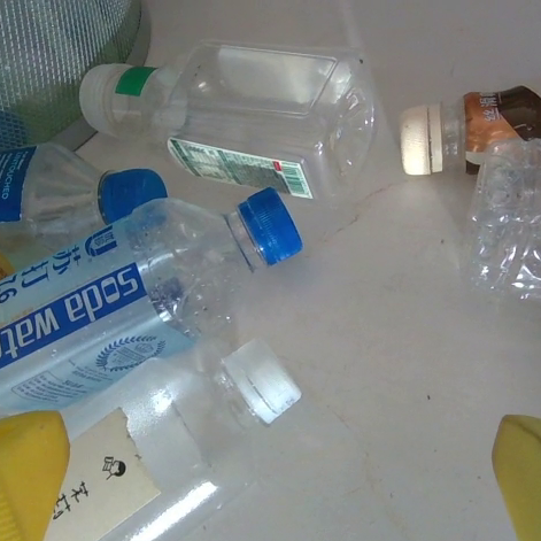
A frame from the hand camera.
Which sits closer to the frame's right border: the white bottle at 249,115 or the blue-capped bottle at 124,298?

the white bottle

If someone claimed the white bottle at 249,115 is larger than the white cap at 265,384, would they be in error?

no

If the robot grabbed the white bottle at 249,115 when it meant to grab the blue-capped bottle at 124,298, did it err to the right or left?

right

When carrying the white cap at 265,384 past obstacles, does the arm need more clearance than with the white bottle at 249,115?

no

